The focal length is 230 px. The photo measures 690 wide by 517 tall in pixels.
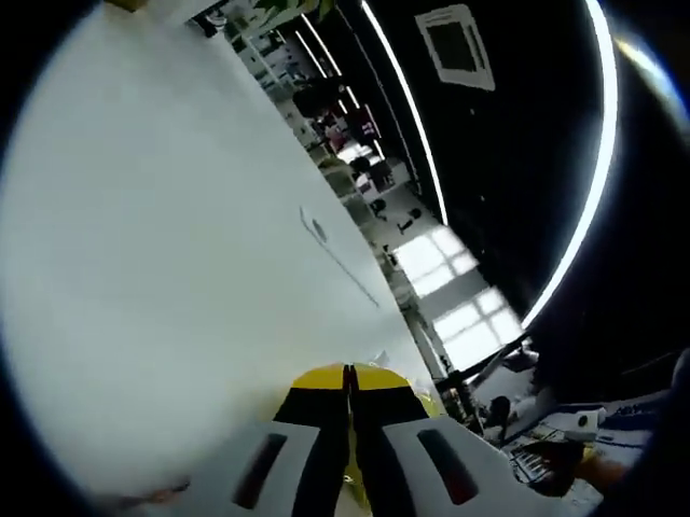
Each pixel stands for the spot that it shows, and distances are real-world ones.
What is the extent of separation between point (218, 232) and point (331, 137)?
11.017ft

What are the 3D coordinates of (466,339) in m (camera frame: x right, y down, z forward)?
(2.498, 1.737, 4.214)

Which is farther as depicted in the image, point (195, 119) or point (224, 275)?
point (195, 119)

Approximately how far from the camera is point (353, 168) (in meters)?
2.43

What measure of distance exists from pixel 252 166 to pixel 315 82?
2.56 meters

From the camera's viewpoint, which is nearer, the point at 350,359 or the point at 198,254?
the point at 198,254

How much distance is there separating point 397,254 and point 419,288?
1167mm

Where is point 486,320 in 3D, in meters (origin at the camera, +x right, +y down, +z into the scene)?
(3.010, 1.355, 4.231)

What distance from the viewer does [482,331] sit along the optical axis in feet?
13.63

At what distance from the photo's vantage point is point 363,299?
1.351ft

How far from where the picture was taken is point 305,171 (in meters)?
0.55

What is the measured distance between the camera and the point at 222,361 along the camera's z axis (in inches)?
3.24

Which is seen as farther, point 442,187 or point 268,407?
point 442,187

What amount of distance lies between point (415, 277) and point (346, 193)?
358.5cm

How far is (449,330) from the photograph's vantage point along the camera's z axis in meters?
4.49

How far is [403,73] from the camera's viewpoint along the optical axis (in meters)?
2.87

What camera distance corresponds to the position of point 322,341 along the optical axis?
0.18 metres
